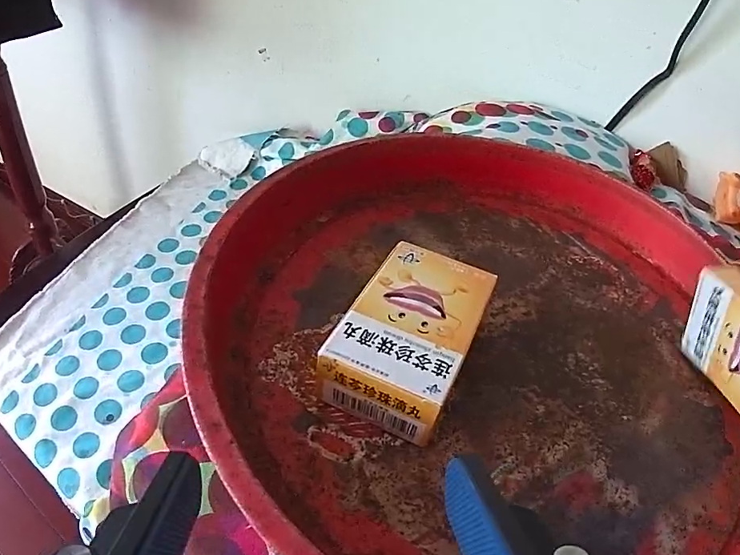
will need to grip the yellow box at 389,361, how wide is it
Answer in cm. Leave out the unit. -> 5.1
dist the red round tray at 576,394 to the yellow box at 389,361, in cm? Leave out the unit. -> 10.2
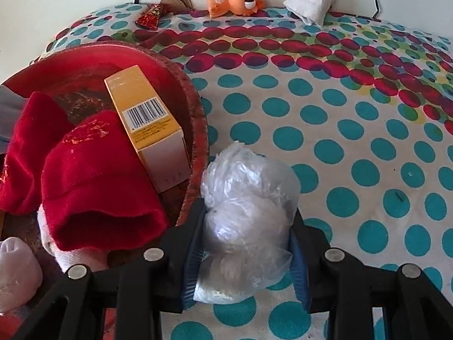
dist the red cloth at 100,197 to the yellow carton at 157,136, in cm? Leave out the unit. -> 4.8
